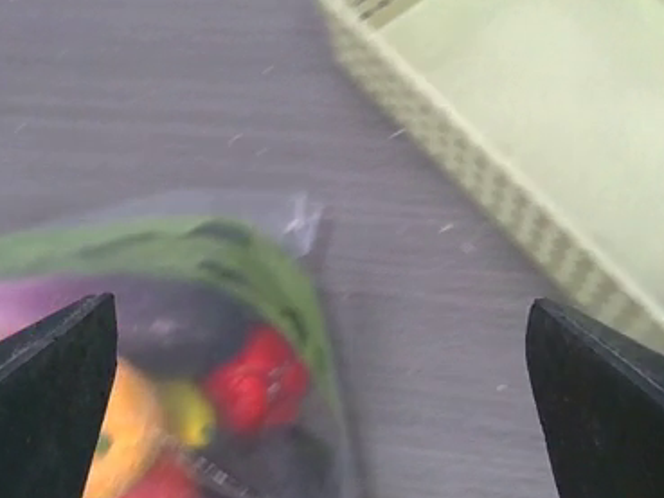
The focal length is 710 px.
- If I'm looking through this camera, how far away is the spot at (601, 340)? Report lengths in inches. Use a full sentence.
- Seen from the camera, the spot at (601, 340) lies at a depth of 4.5 inches.
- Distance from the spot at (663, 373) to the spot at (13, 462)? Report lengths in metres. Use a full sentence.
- The spot at (13, 462) and the spot at (663, 373) sit about 0.093 metres from each other.
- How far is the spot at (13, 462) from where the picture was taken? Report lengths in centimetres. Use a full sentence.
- In camera coordinates, the spot at (13, 462) has a depth of 10.2 centimetres.
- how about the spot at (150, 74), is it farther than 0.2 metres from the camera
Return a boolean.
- True
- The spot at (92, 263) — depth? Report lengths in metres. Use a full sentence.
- Looking through the camera, the spot at (92, 263) is about 0.346 metres away.
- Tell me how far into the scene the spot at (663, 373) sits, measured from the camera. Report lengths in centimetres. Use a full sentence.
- In this image, the depth of the spot at (663, 373) is roughly 9.9 centimetres.
